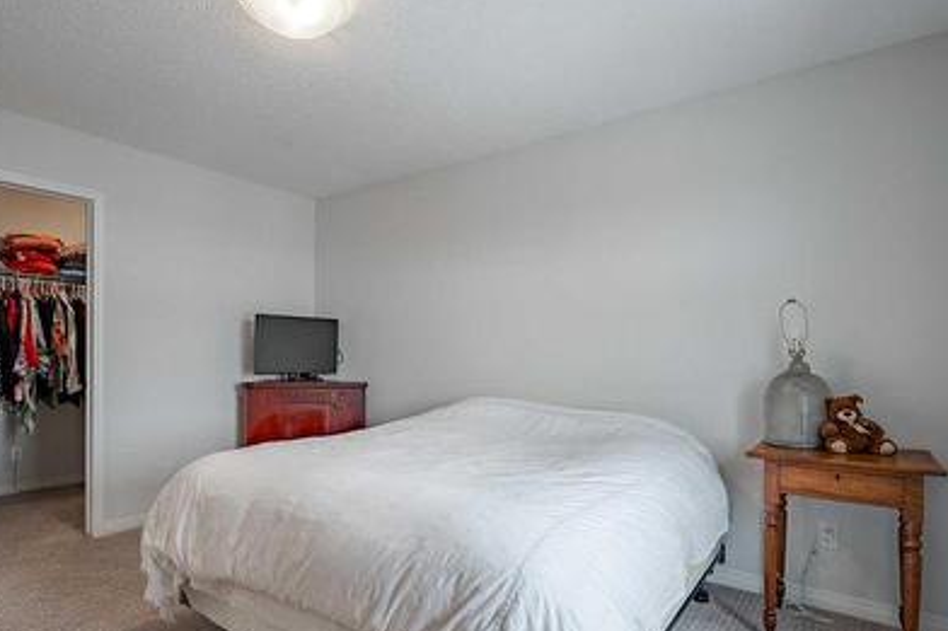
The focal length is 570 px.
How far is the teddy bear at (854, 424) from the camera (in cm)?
202.3
